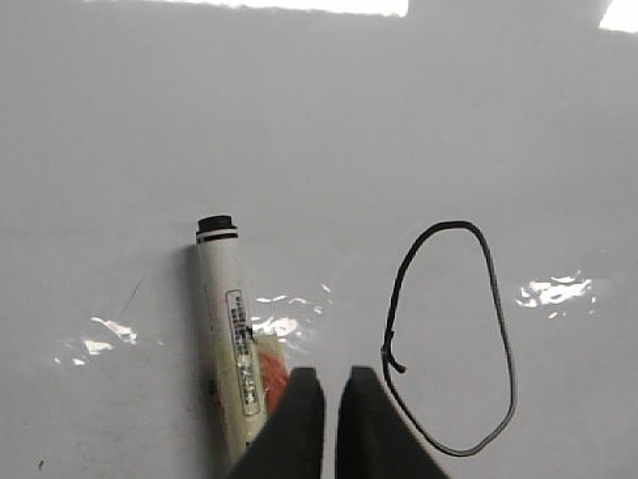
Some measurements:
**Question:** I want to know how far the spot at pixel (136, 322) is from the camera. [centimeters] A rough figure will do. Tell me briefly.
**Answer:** The camera is 24cm from the spot at pixel (136, 322).

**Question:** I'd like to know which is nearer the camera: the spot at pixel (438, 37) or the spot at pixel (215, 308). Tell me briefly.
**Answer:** The spot at pixel (215, 308) is in front.

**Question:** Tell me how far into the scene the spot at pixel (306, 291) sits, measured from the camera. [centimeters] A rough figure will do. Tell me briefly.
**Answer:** About 27cm from the camera.

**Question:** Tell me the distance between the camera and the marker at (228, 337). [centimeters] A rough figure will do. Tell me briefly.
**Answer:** The marker at (228, 337) sits about 23cm away.

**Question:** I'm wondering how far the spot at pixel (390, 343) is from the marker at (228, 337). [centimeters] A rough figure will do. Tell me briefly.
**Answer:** Just about 8cm.

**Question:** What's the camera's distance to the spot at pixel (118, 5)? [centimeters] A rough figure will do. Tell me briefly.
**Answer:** The camera is 25cm from the spot at pixel (118, 5).

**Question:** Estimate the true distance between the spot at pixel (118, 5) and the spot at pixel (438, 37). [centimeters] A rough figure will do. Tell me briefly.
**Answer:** approx 14cm

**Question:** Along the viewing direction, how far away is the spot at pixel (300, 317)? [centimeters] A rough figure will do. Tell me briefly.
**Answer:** The spot at pixel (300, 317) sits about 26cm away.

